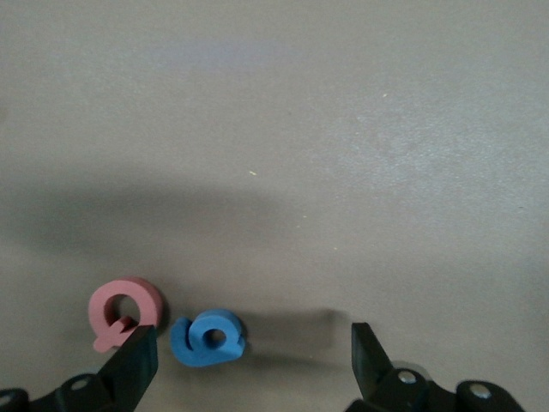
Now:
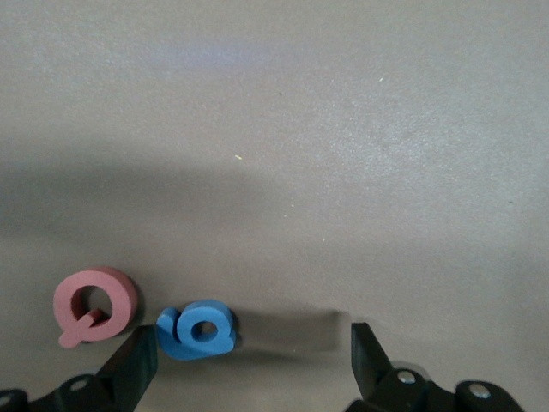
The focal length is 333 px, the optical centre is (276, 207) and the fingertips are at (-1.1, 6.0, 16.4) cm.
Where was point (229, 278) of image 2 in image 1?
[247, 286]
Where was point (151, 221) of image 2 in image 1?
[174, 234]
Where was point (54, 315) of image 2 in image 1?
[89, 321]
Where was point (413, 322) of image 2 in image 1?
[428, 328]
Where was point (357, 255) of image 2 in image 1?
[368, 262]
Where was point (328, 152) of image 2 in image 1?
[337, 165]
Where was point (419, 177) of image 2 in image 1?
[427, 186]
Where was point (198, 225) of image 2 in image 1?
[217, 237]
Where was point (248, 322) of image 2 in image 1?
[258, 329]
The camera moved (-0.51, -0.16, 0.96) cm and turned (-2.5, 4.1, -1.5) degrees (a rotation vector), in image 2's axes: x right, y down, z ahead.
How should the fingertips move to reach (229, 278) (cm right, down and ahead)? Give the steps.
In image 1: (247, 286)
Lens distortion: small
Corrected for the turn = (247, 286) rotated by (2.5, -4.1, 1.5) degrees = (221, 270)
Shift in x = 221 - 229 = -8 px, too small to triangulate
Depth by eye ≈ 15.1 cm
Right of the camera = (x - centre x) · depth / focal length = (229 - 276) · 15.1 / 333 = -2.1 cm
Down from the camera = (y - centre y) · depth / focal length = (278 - 207) · 15.1 / 333 = 3.2 cm
From the fingertips = (right, down, depth) - fingertips = (-2.1, 3.2, 15.1) - (-1.1, 6.0, 16.4) = (-1.0, -2.8, -1.3) cm
Between the fingers? no
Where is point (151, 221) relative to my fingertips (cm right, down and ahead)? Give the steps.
In image 1: (174, 234)
Lens distortion: small
Corrected for the turn = (174, 234) rotated by (2.5, -4.1, 1.5) degrees = (147, 217)
Shift in x = 147 - 151 = -4 px, too small to triangulate
Depth by eye ≈ 14.6 cm
Right of the camera = (x - centre x) · depth / focal length = (151 - 276) · 14.6 / 333 = -5.5 cm
Down from the camera = (y - centre y) · depth / focal length = (221 - 207) · 14.6 / 333 = 0.6 cm
From the fingertips = (right, down, depth) - fingertips = (-5.5, 0.6, 14.6) - (-1.1, 6.0, 16.4) = (-4.4, -5.4, -1.8) cm
Between the fingers? no
